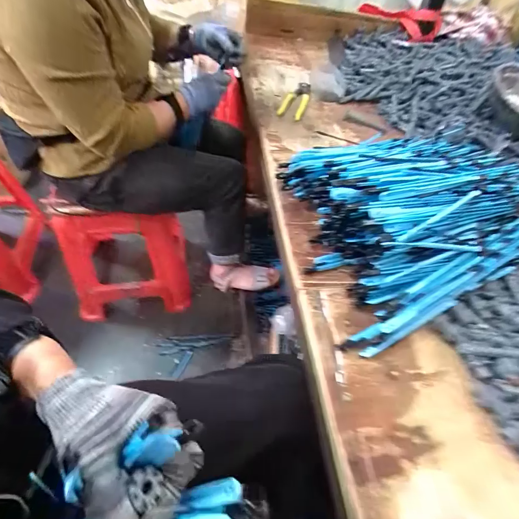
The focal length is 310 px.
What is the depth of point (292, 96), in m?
0.699
